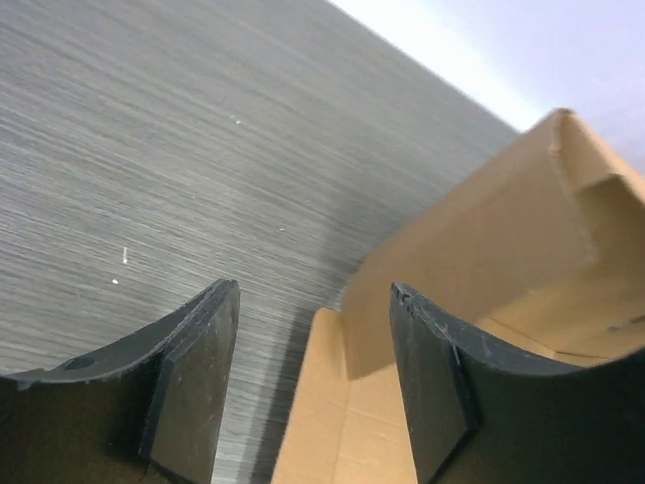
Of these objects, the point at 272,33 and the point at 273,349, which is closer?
the point at 273,349

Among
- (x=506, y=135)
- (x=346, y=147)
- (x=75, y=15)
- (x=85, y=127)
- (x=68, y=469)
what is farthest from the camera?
(x=506, y=135)

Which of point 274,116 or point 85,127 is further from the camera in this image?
point 274,116

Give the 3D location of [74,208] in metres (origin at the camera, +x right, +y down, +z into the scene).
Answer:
(-0.152, -0.022, 0.239)

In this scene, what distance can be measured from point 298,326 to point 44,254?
0.536ft

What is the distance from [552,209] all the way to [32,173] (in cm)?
28.4

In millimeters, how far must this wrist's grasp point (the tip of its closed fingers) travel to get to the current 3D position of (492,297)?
93

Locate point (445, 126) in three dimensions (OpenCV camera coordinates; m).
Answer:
(0.149, -0.143, 0.480)

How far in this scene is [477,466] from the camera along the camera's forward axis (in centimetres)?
7.3

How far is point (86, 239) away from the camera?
236mm

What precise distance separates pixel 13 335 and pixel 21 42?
0.192m

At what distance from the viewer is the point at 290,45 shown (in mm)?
389

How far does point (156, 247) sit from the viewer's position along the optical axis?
0.840ft

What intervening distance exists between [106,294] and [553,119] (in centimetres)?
26.8

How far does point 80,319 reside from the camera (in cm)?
22.0

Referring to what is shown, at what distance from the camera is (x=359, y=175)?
1.225ft

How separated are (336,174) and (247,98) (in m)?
0.101

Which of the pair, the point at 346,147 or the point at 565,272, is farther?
the point at 346,147

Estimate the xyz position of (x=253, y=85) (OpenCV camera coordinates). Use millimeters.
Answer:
(-62, -140, 347)

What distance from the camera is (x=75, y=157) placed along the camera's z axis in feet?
0.820

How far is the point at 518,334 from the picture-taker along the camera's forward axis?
1.251 feet

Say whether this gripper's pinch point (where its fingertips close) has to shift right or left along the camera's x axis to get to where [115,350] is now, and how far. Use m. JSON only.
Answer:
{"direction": "left", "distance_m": 0.041}

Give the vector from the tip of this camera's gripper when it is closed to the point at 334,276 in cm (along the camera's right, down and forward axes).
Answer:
(1.2, 0.8, 16.9)

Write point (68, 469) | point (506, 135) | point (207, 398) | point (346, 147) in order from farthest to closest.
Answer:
point (506, 135)
point (346, 147)
point (207, 398)
point (68, 469)

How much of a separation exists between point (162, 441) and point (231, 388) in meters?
0.180

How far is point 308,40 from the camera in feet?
1.335

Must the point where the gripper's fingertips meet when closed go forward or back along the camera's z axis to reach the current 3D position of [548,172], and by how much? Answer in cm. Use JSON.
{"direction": "forward", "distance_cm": 3.2}
